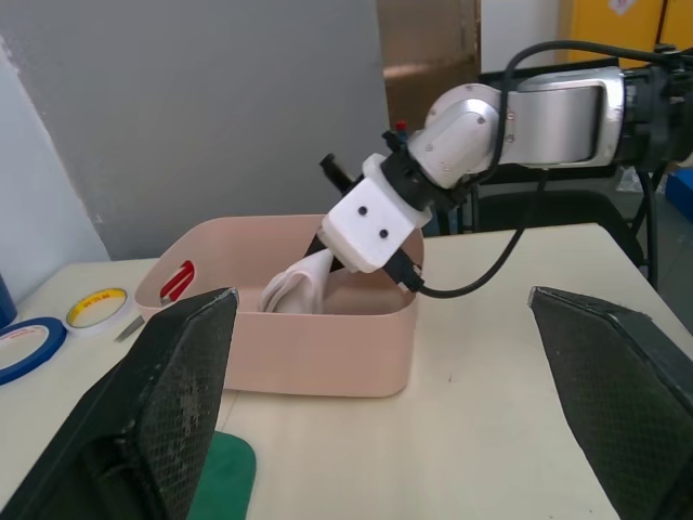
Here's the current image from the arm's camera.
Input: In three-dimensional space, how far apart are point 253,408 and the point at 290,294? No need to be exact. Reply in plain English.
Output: Point 253,408 and the point at 290,294 are 11 cm apart.
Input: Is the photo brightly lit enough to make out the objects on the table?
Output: Yes, the lighting is even and bright enough to see the objects on the table clearly.
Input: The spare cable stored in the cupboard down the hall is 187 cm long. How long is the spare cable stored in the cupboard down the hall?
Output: The spare cable is 187 cm long.
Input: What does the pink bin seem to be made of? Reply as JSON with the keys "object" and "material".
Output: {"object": "pink bin", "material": "plastic"}
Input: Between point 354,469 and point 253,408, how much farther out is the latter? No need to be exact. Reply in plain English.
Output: The range offset of point 253,408 beyond point 354,469 is 7 cm.
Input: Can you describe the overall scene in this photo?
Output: A white and black robot arm reaches into a pink bin on a pale table, where it meets a piece of white cloth. Rolls of tape lie on the left side of the table, and two dark gripper fingers frame the view in the foreground. Behind the table are a grey panel, a dark chair and something yellow.
